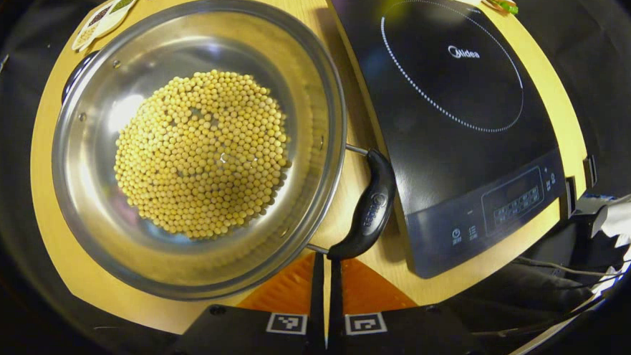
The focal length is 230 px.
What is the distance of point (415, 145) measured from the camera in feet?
0.530

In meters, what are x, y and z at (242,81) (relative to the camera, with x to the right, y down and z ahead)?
(-0.071, -0.101, 0.192)

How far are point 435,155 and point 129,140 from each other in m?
0.287

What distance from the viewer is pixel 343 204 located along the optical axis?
20.4 cm

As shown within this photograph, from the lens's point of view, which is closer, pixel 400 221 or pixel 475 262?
pixel 400 221

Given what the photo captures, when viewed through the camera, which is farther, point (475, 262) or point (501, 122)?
point (475, 262)

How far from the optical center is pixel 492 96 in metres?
0.169

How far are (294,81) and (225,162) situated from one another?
10.0 cm

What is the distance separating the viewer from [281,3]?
226 mm

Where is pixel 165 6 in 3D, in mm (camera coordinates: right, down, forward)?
(-266, -313, 216)

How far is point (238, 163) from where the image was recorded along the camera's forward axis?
190mm

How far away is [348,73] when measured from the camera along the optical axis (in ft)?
0.697

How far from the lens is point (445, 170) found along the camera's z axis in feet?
0.527

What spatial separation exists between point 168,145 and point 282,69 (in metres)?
0.133

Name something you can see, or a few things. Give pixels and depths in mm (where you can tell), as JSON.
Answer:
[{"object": "black induction cooktop", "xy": [460, 117], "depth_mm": 166}, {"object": "wide steel pot", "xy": [102, 188]}, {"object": "small seasoning tray", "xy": [106, 19]}]

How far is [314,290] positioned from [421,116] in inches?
6.26

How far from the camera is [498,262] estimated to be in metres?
0.199

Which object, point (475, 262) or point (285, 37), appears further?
point (475, 262)
